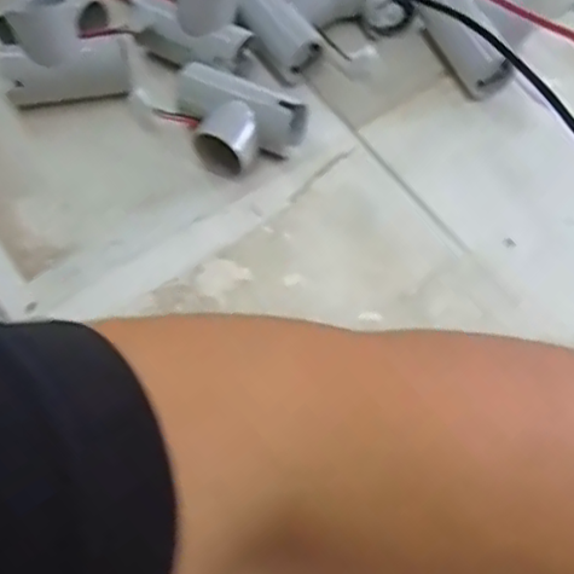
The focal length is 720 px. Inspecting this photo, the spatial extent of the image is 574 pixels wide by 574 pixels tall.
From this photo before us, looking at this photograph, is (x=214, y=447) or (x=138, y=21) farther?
(x=138, y=21)

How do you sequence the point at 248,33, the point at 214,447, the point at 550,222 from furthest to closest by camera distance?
the point at 248,33
the point at 550,222
the point at 214,447

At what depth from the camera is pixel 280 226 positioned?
0.432m

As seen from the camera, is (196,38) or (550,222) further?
(196,38)

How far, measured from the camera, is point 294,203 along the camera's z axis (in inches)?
17.26

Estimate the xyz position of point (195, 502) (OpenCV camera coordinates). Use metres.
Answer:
(-0.019, 0.046, 0.151)

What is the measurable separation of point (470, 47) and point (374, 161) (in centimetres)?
9.7

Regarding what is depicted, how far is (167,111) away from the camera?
461mm

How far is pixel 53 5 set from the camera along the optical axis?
0.460 metres

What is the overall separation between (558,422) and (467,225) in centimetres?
26.4

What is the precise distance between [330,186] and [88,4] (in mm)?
190

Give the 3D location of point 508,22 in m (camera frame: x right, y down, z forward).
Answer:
(0.143, -0.169, 0.479)

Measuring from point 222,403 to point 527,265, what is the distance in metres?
0.311

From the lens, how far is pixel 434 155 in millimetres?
448

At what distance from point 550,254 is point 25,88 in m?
0.336

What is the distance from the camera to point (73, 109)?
1.608 ft

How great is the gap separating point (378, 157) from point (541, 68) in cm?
12.1

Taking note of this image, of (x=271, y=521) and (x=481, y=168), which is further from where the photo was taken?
(x=481, y=168)

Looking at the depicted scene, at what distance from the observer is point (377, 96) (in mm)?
481

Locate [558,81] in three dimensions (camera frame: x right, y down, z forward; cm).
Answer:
(17.2, -12.8, 46.2)

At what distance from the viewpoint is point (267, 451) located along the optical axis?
153mm

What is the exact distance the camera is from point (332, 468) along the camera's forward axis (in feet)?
0.521

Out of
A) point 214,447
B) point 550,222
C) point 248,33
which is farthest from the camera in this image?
point 248,33
